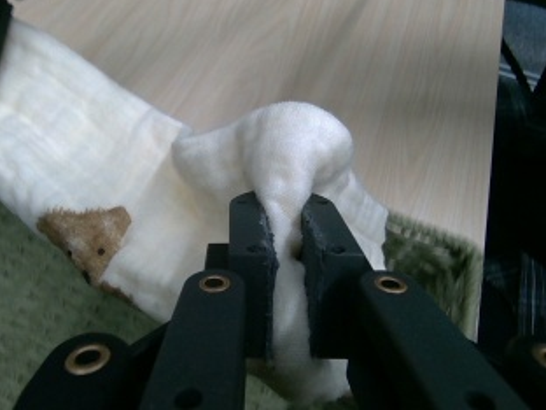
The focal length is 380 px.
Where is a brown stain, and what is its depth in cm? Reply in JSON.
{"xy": [86, 233], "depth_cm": 12.1}
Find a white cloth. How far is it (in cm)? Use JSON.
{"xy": [53, 139], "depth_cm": 15.0}
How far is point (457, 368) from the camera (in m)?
0.051
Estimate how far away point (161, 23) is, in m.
0.418
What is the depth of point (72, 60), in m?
0.163
